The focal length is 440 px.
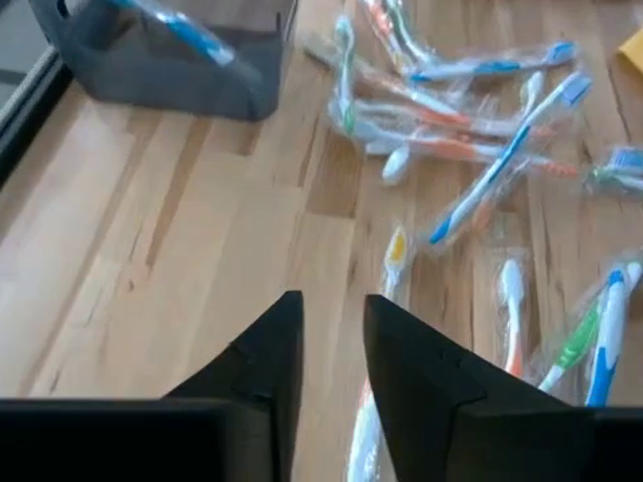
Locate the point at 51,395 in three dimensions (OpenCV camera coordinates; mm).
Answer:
(-164, 94, 252)

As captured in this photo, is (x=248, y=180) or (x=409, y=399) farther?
(x=248, y=180)

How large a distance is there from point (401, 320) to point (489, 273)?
24.8cm

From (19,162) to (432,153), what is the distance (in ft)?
1.090

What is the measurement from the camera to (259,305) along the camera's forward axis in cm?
29.2

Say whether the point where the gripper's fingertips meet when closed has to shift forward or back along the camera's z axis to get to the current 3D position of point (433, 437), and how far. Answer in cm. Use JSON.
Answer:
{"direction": "back", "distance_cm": 4.3}

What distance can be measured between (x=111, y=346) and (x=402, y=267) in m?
0.203

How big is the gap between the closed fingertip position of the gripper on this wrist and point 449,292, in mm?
214

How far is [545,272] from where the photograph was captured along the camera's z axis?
318mm

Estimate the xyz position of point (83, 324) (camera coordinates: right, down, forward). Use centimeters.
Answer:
(-15.7, 5.5, 27.6)

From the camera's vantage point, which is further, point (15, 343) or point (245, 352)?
point (15, 343)

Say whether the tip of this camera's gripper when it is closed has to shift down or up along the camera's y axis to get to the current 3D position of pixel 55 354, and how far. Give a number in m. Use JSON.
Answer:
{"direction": "down", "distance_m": 0.052}

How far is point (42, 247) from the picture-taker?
0.989 feet

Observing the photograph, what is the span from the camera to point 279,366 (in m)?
0.068

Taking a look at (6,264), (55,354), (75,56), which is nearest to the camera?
(55,354)

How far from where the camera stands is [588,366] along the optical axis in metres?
0.275

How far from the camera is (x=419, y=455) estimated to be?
7.2cm

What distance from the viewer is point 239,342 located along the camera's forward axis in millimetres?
78

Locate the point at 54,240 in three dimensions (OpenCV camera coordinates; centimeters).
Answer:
(-19.5, -0.1, 30.5)

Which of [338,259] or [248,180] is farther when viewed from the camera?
[248,180]

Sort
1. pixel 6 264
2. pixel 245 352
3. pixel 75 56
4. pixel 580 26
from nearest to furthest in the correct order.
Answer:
1. pixel 245 352
2. pixel 6 264
3. pixel 75 56
4. pixel 580 26

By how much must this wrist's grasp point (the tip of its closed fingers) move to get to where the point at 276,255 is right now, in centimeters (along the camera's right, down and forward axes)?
(-3.7, -1.0, 20.3)

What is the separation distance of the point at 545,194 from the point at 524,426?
0.351m

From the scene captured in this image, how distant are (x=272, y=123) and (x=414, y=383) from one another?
334 millimetres

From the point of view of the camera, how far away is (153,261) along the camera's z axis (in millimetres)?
302

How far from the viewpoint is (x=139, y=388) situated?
0.259m

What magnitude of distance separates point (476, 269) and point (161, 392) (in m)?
0.227
